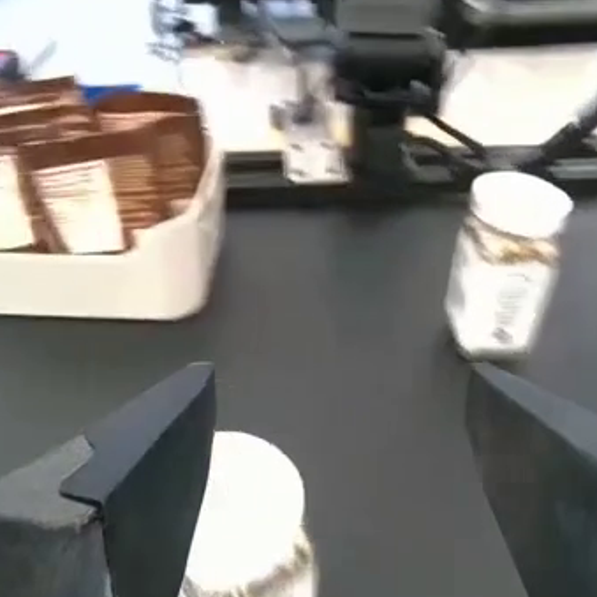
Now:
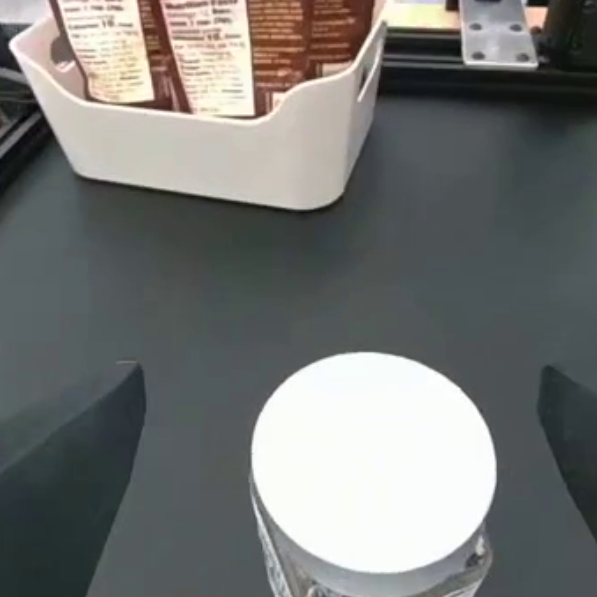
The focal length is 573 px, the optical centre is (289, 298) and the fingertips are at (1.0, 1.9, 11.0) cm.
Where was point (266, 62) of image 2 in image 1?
[127, 208]
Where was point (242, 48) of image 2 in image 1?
[105, 199]
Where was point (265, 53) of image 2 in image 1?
[125, 201]
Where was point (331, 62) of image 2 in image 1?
[180, 198]
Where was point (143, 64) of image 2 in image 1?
[19, 217]
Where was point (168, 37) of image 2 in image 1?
[39, 197]
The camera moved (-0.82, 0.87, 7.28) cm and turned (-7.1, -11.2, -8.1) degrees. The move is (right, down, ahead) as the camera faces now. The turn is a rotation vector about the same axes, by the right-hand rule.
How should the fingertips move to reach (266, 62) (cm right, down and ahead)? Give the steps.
In image 1: (127, 208)
Lens distortion: small
With the camera's turn undone = (127, 208) rotated by (7.1, 11.2, 8.1) degrees = (259, 123)
Parallax in y = 123 - 62 = 61 px
Pixels from centre = 123 - 298 = -175 px
Depth = (focal length × move down - pixels from centre × move ahead) / parallax = (573 × 0.87 - (-175) × 7.28) / 61 = (498.51 - (-1274)) / 61 = 1772.51 / 61 = 29.1 cm
Right of the camera = (x - centre x) × depth / focal length = (266 - 289) × 29.1 / 573 = -1.2 cm
Down from the camera = (y - centre y) × depth / focal length = (62 - 298) × 29.1 / 573 = -12.0 cm
Offset = (right, down, depth) - fingertips = (-1.2, -12.0, 29.1) - (1.0, 1.9, 11.0) = (-2.2, -13.9, 18.1) cm
Between the fingers? no
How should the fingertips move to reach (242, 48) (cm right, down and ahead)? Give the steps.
In image 1: (105, 199)
Lens distortion: small
With the camera's turn undone = (105, 199) rotated by (7.1, 11.2, 8.1) degrees = (239, 112)
Parallax in y = 112 - 48 = 64 px
Pixels from centre = 112 - 298 = -186 px
Depth = (focal length × move down - pixels from centre × move ahead) / parallax = (573 × 0.87 - (-186) × 7.28) / 64 = (498.51 - (-1354.08)) / 64 = 1852.59 / 64 = 28.9 cm
Right of the camera = (x - centre x) × depth / focal length = (242 - 289) × 28.9 / 573 = -2.4 cm
Down from the camera = (y - centre y) × depth / focal length = (48 - 298) × 28.9 / 573 = -12.6 cm
Offset = (right, down, depth) - fingertips = (-2.4, -12.6, 28.9) - (1.0, 1.9, 11.0) = (-3.4, -14.5, 17.9) cm
Between the fingers? no
